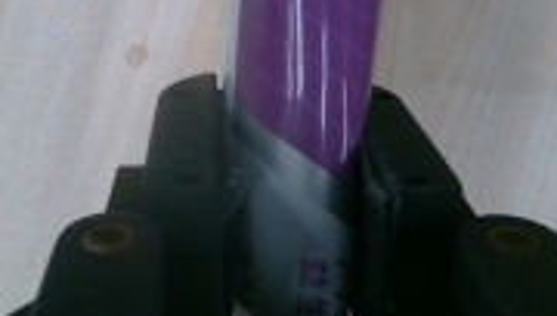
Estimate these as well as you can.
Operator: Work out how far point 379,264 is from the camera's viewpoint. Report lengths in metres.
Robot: 0.080m
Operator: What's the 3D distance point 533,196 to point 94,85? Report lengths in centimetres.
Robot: 12.7cm
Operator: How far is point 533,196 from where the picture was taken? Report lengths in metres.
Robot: 0.200m
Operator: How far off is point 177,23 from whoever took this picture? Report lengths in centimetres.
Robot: 18.3cm
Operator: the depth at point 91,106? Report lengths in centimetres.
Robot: 18.1cm
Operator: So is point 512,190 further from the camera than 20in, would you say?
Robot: No
